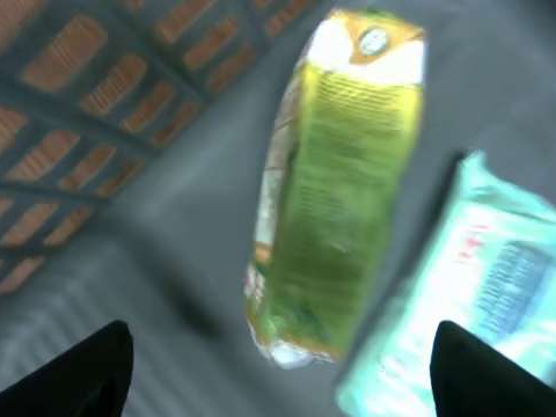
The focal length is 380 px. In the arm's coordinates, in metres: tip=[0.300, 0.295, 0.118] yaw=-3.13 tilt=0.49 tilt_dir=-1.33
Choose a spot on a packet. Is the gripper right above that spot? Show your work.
Packet: at (520, 277)
Spot straight below the gripper: (287, 302)
Offset right in the image ≈ 0.098 m
Offset up in the image ≈ 0.007 m
Image right, in the arm's axes = (cos(yaw), sin(yaw)) = (cos(-3.13), sin(-3.13)) = (-1.000, -0.012)
Image up, in the arm's axes = (-sin(yaw), cos(yaw)) = (0.012, -1.000)
Move = offset right * image right + offset up * image up = 0.098 * (-1.000, -0.012) + 0.007 * (0.012, -1.000) = (-0.098, -0.008) m
New position = tip + move = (0.300, 0.295) + (-0.098, -0.008) = (0.202, 0.287) m
Length of the move = sqrt((-0.098)^2 + (-0.008)^2) = 0.098 m
Lined up (within 0.02 m)? 0.098 >= 0.02, so no
